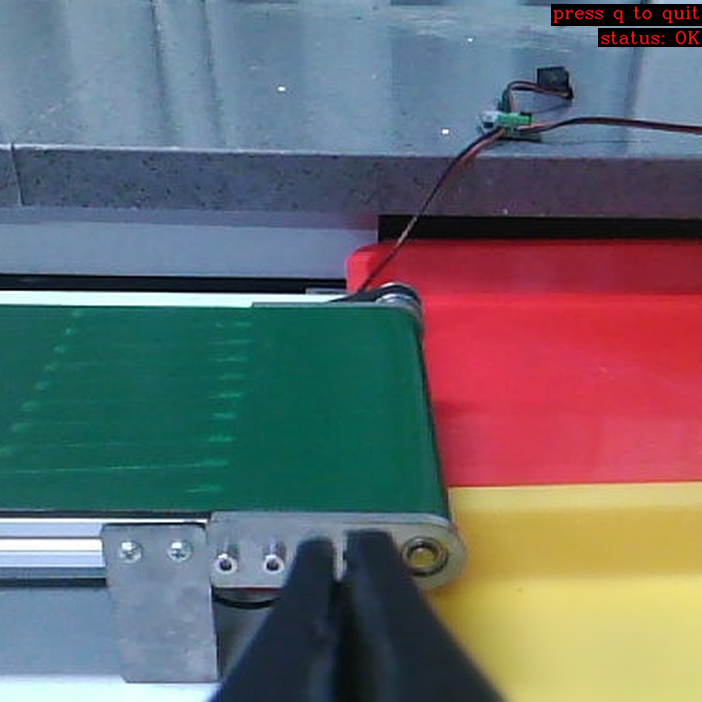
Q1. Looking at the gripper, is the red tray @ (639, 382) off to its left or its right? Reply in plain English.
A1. Hmm, right.

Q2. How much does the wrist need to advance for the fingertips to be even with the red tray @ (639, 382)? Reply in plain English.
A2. Still 36.6 cm.

